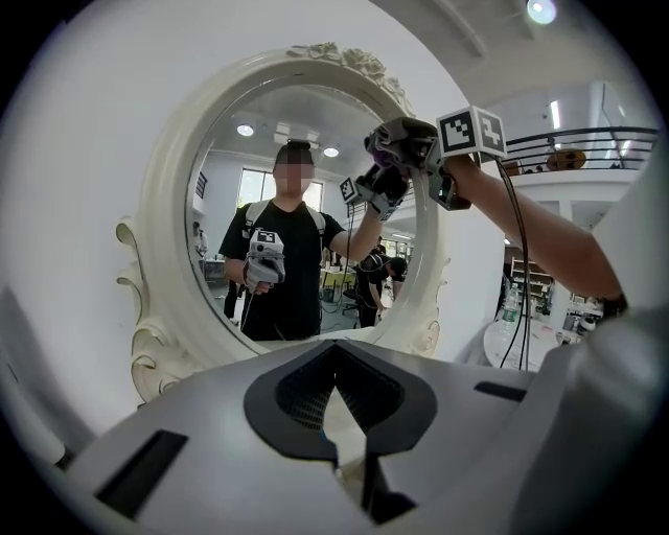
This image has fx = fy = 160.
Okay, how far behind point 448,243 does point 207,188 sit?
roughly 150.5 in

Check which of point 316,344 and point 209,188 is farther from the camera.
point 209,188

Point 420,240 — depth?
roughly 13.9 in

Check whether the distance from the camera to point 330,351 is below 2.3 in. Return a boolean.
false

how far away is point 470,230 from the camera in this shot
roughly 17.0 in

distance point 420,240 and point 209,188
roughly 250.9 in

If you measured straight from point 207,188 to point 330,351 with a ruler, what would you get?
roughly 254.3 in

